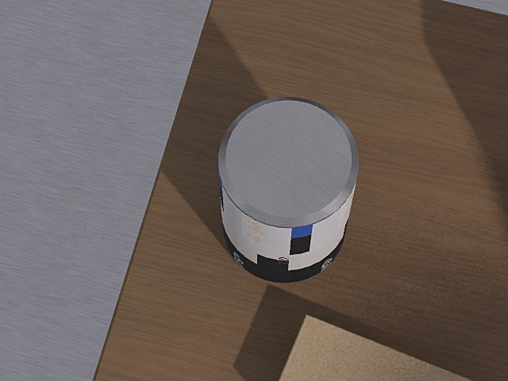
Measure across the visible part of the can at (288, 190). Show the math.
True size ≈ 7.0 cm
Edges: (220, 190), (354, 190)
Apparent size = 354 − 220 = 134 px
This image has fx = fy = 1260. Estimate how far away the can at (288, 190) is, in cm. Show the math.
Distance = focal length × true size ÷ apparent size = 1260 × 7.0 ÷ 134 = 65.8 cm
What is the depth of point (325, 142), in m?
0.664
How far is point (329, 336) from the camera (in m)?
0.705
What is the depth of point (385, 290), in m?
0.749
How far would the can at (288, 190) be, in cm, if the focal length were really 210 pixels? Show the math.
Distance = focal length × true size ÷ apparent size = 210 × 7.0 ÷ 134 = 11.0 cm
